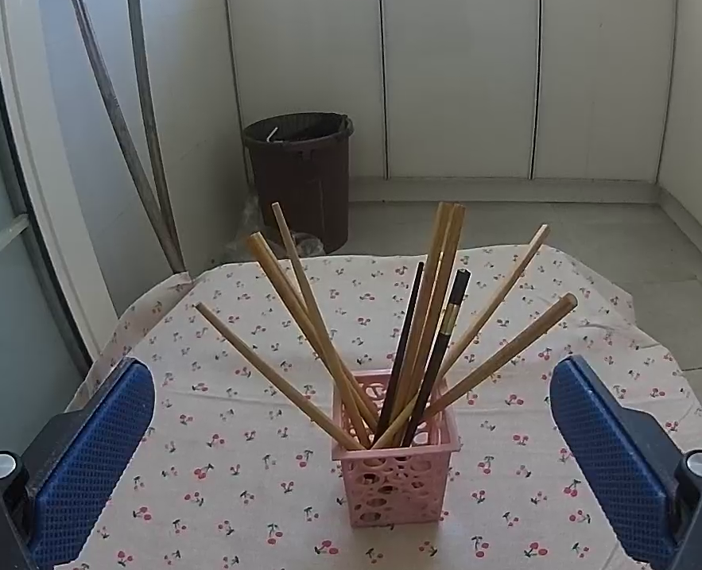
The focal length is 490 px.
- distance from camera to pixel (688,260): 1.034 metres
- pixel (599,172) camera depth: 1.239 metres
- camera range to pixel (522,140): 1.215 metres
